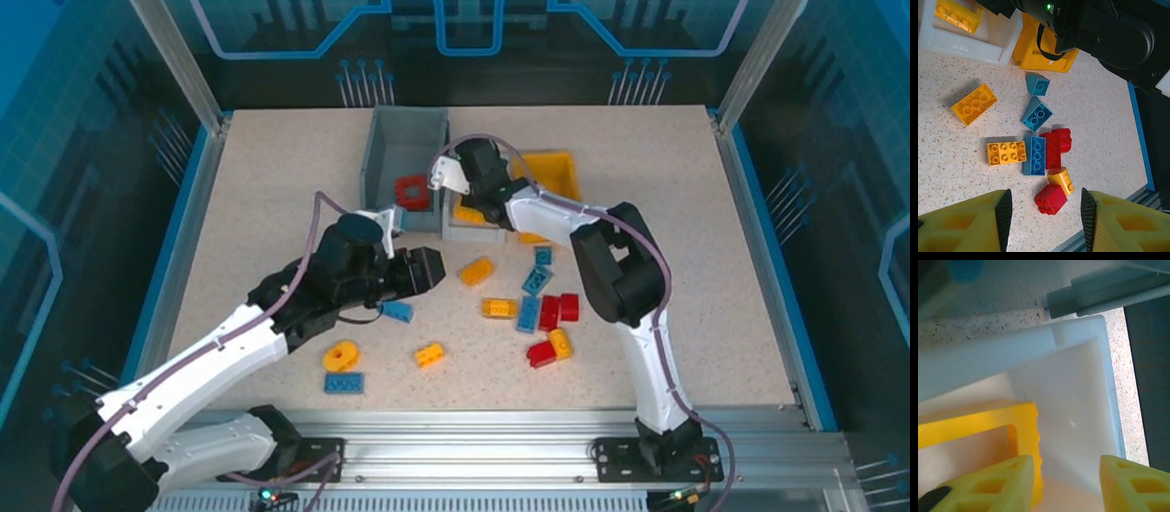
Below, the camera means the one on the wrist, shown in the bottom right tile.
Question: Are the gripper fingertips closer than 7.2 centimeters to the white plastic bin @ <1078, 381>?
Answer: Yes.

